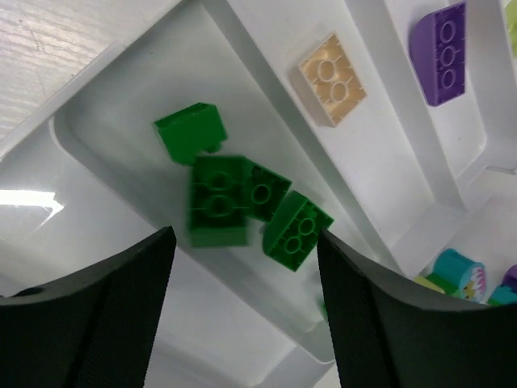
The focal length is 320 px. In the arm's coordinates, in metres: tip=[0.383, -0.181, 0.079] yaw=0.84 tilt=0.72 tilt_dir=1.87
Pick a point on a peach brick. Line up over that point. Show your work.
Peach brick: pixel (331, 78)
Going straight down, the gripper lands at: (226, 215)
Gap right in the image ≈ 0.075 m
Gap up in the image ≈ 0.074 m
Image right, in the arm's axes = (cos(yaw), sin(yaw)) = (cos(0.84), sin(0.84)) = (0.667, 0.745)
Image up, in the arm's axes = (-sin(yaw), cos(yaw)) = (-0.745, 0.667)
Move = gap right * image right + gap up * image up = 0.075 * (0.667, 0.745) + 0.074 * (-0.745, 0.667) = (-0.005, 0.105) m
Goal = tip + move = (0.383, -0.181) + (-0.005, 0.105) = (0.378, -0.076) m
Distance to move = sqrt((-0.005)^2 + 0.105^2) = 0.105 m
Already lined up (within 0.02 m)? 0.105 >= 0.02, so no
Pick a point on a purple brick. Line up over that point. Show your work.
Purple brick: pixel (440, 53)
Going straight down, the gripper lands at: (226, 215)
Gap right in the image ≈ 0.167 m
Gap up in the image ≈ 0.094 m
Image right, in the arm's axes = (cos(yaw), sin(yaw)) = (cos(0.84), sin(0.84)) = (0.667, 0.745)
Image up, in the arm's axes = (-sin(yaw), cos(yaw)) = (-0.745, 0.667)
Move = gap right * image right + gap up * image up = 0.167 * (0.667, 0.745) + 0.094 * (-0.745, 0.667) = (0.041, 0.187) m
Goal = tip + move = (0.383, -0.181) + (0.041, 0.187) = (0.424, 0.006) m
Distance to move = sqrt(0.041^2 + 0.187^2) = 0.191 m
Already lined up (within 0.02 m)? 0.191 >= 0.02, so no
